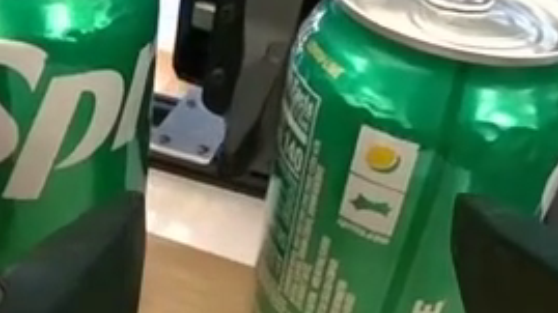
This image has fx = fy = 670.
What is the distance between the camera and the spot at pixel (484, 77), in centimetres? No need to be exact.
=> approximately 13 centimetres
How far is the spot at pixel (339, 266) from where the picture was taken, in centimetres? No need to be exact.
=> approximately 15 centimetres
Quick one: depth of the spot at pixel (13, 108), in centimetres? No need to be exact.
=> approximately 15 centimetres
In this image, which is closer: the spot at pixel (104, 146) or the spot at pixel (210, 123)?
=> the spot at pixel (104, 146)
